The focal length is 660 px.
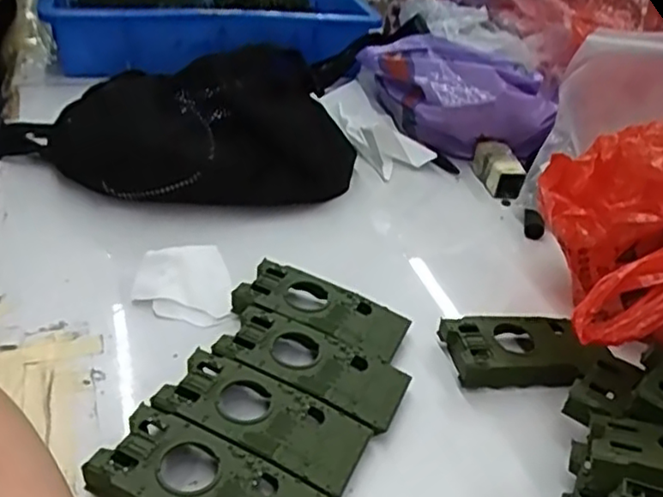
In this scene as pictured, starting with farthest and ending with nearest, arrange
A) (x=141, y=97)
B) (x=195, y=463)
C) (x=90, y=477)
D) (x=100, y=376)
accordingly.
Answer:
1. (x=141, y=97)
2. (x=100, y=376)
3. (x=195, y=463)
4. (x=90, y=477)

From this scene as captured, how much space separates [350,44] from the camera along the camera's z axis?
0.74m

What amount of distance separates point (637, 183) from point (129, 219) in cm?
33.7

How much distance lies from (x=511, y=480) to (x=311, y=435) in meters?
0.10

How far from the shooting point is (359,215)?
0.55 meters

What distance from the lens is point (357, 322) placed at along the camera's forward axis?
405 millimetres

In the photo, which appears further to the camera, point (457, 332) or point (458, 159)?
point (458, 159)

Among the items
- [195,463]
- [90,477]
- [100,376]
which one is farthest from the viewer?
[100,376]

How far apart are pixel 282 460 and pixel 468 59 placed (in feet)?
1.42

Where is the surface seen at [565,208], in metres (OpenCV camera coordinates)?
(0.148, -0.025, 0.418)

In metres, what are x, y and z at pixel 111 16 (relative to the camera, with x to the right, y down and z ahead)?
(-0.208, -0.220, 0.625)

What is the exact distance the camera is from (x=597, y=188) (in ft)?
1.36

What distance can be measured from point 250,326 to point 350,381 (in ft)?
0.23

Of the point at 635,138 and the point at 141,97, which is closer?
the point at 635,138

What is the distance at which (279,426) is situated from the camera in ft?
1.08

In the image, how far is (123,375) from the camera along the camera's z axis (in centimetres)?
36.9

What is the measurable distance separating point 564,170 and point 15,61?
574mm

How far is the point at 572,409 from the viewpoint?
0.34 metres

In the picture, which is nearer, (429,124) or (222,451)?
(222,451)

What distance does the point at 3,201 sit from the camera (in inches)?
19.68

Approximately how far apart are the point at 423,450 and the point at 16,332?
9.55 inches

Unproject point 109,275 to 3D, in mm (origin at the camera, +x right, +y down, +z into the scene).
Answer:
(-141, 17, 419)

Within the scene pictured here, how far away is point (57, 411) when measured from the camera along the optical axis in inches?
13.46
